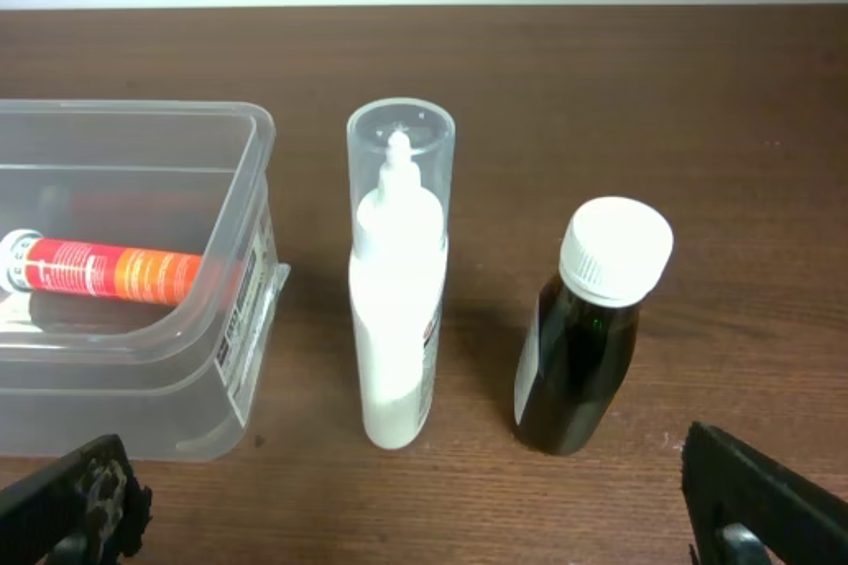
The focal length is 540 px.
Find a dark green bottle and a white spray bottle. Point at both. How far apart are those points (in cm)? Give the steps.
Dark green bottle: at (617, 243), depth: about 15.4 cm
White spray bottle: at (401, 128), depth: about 14.9 cm
Offset in the image plane: about 7.0 cm
Depth offset = 15.4 - 14.9 = 0.5 cm
Distance = sqrt(offset in the image plane^2 + depth offset^2) = sqrt(7.0^2 + 0.5^2) = 7.0 cm
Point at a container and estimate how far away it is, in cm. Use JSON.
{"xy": [7, 372], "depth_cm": 16.8}
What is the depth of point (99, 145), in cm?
24.8
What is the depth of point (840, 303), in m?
0.277
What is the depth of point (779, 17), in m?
0.526
